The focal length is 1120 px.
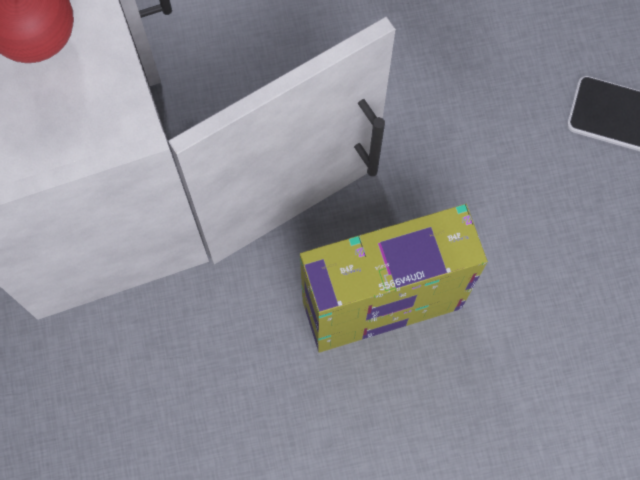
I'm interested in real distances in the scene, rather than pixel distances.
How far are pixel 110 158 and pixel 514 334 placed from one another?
519mm

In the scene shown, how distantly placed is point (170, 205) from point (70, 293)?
0.21 m

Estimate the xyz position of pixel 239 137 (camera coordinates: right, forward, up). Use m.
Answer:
(-0.068, 0.946, 0.087)

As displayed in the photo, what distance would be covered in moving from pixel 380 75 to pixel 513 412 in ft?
1.33

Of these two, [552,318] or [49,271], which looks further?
[552,318]

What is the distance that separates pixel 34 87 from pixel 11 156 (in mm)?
62

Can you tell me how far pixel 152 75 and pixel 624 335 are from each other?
1.961 ft

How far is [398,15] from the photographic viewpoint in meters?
1.32

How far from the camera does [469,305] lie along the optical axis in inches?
48.00

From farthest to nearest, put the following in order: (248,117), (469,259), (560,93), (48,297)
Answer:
(560,93), (48,297), (469,259), (248,117)

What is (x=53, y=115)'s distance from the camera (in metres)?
0.91

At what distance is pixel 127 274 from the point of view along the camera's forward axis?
46.21 inches

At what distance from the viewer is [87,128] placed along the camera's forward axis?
90.7 centimetres

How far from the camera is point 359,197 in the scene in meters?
1.25

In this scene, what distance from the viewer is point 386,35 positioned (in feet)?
3.07

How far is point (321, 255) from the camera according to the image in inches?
40.50

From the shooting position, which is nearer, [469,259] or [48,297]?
[469,259]

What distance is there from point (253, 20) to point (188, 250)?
312 mm

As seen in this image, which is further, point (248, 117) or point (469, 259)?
point (469, 259)

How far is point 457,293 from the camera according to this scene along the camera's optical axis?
1127 millimetres

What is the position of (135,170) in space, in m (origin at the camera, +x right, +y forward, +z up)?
(-0.152, 0.918, 0.057)

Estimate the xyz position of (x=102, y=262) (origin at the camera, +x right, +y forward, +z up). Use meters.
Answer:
(-0.216, 1.109, -0.022)

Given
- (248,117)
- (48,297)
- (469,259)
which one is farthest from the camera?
(48,297)
